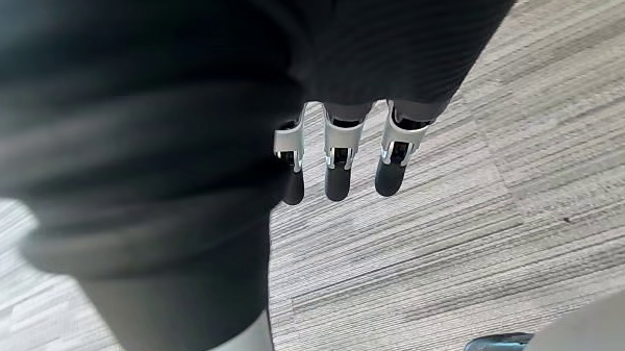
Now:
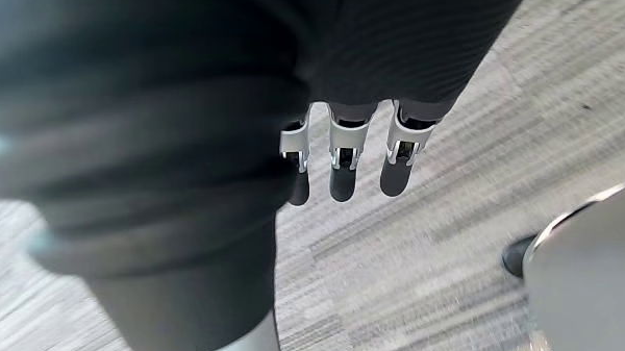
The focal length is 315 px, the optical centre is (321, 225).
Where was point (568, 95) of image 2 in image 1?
[550, 204]
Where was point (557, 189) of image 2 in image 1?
[526, 294]
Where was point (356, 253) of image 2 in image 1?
[331, 315]
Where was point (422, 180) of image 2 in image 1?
[401, 258]
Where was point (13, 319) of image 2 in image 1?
[29, 306]
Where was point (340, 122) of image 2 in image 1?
on the gripper
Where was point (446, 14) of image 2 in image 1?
on the gripper
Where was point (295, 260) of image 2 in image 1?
[276, 309]
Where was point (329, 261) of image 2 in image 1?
[306, 317]
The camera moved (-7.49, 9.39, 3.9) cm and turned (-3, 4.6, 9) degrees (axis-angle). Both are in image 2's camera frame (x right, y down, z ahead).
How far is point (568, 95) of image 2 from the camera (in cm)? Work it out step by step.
In image 1: (550, 204)
Lens distortion: small
Corrected for the turn = (550, 204) rotated by (3, -4.6, -9) degrees = (508, 157)
Shift in y = 157 − 95 = 62 px
Pixels from centre = 157 − 225 = -68 px
Depth = (focal length × move down − pixels from centre × move ahead) / shift = (315 × 9.39 − (-68) × 3.9) / 62 = (2957.85 − (-265.2)) / 62 = 3223.05 / 62 = 52.0 cm
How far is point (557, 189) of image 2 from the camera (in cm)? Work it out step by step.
In image 1: (526, 294)
Lens distortion: small
Corrected for the turn = (526, 294) rotated by (3, -4.6, -9) degrees = (497, 245)
Shift in x = 497 − 557 = -60 px
Pixels from centre = 497 − 321 = 176 px
Depth = (focal length × move right − pixels from centre × move ahead) / shift = (315 × (-7.49) − 176 × 3.9) / (-60) = (-2359.35 − 686.4) / (-60) = -3045.75 / (-60) = 50.8 cm
